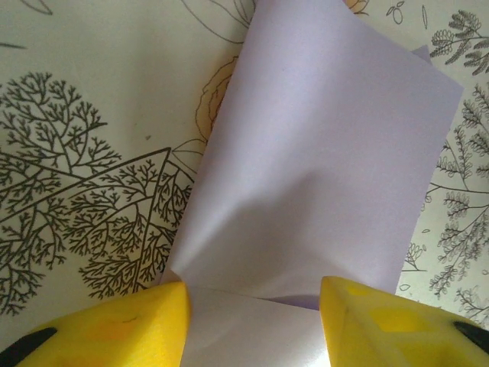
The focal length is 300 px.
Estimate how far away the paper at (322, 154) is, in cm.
10.6
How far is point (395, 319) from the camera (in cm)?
7.1
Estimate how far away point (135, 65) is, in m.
0.079
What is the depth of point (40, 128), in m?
0.073
